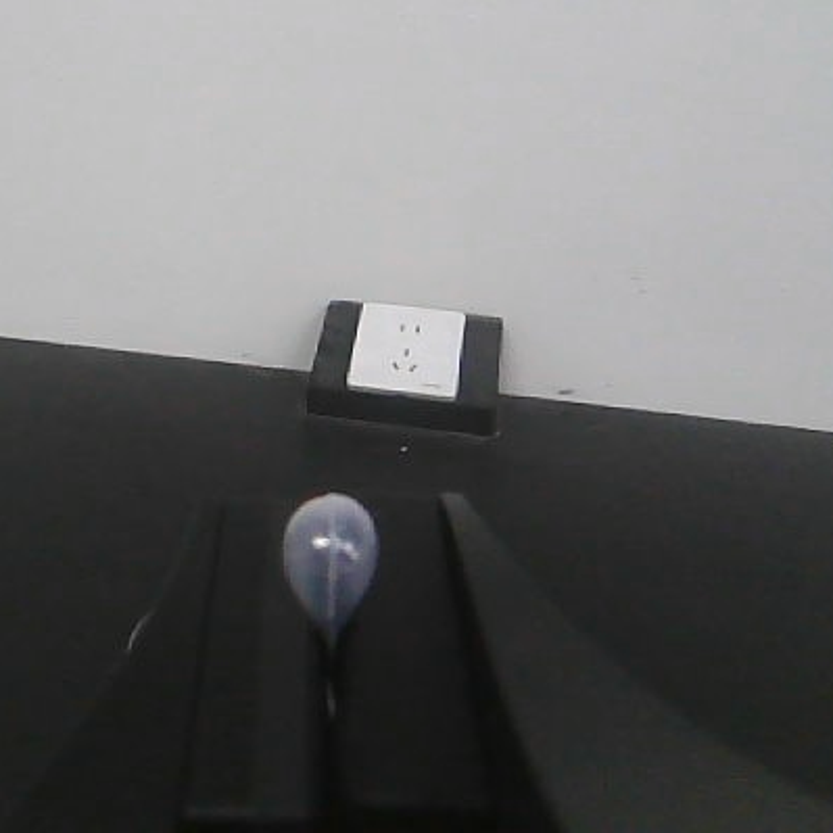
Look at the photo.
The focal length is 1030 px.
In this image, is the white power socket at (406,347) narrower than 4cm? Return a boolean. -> False
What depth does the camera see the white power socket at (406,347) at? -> 81.7cm
